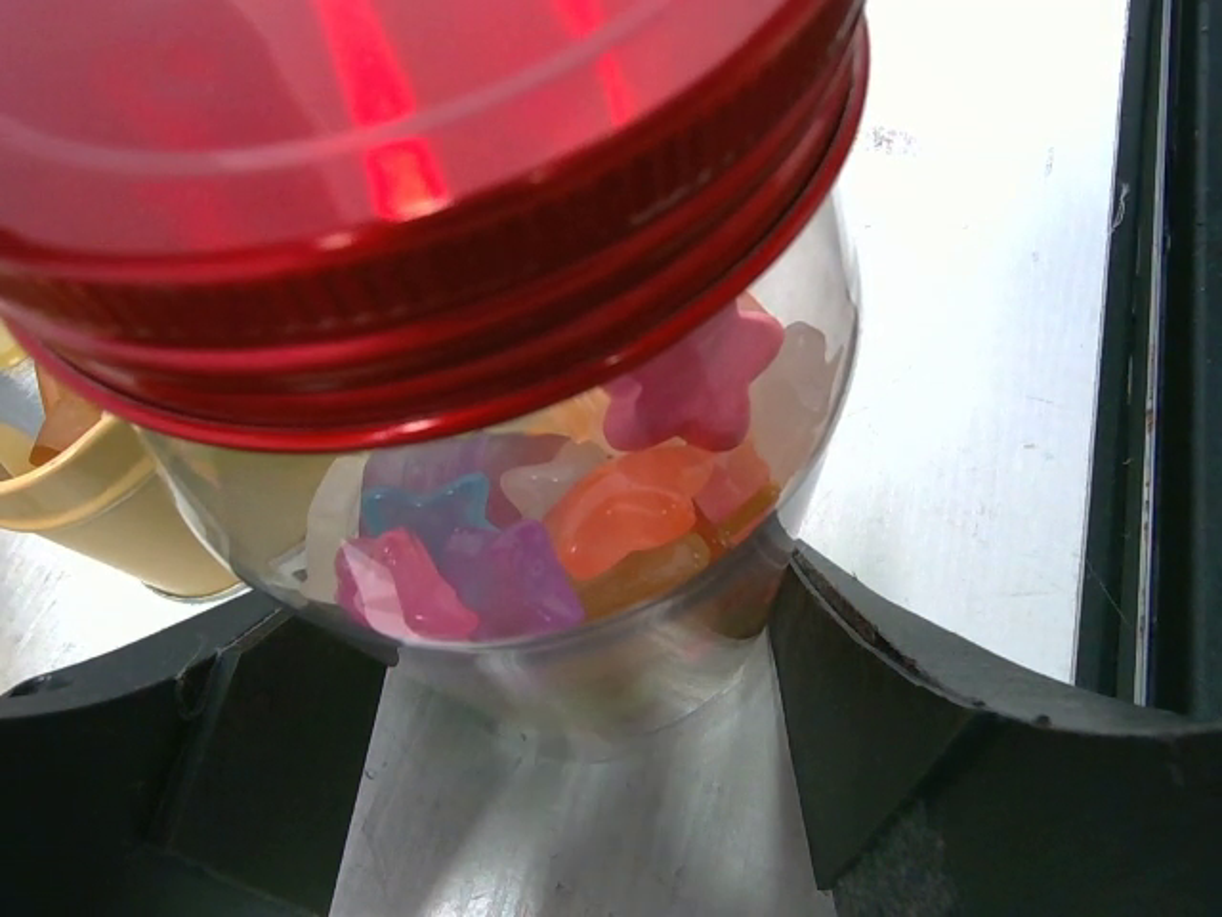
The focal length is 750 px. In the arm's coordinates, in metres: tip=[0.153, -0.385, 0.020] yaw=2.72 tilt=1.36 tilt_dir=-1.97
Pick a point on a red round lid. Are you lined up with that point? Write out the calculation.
Red round lid: pixel (312, 224)
Going straight down, the gripper lands at: (587, 569)
Error right in the picture ≈ 0.000 m
Error up in the picture ≈ -0.023 m (measured in the arm's xy plane; from this camera angle, the point appears above the landing spot)
Picture right, in the arm's axes = (cos(yaw), sin(yaw)) = (cos(2.72), sin(2.72)) = (-0.912, 0.409)
Picture up, in the arm's axes = (-sin(yaw), cos(yaw)) = (-0.409, -0.912)
Move = error right * picture right + error up * picture up = 0.000 * (-0.912, 0.409) + (-0.023) * (-0.409, -0.912) = (0.009, 0.021) m
Goal = tip + move = (0.153, -0.385) + (0.009, 0.021) = (0.162, -0.364) m
Length of the move = sqrt(0.009^2 + 0.021^2) = 0.023 m
Lined up (within 0.02 m)? 0.023 >= 0.02, so no
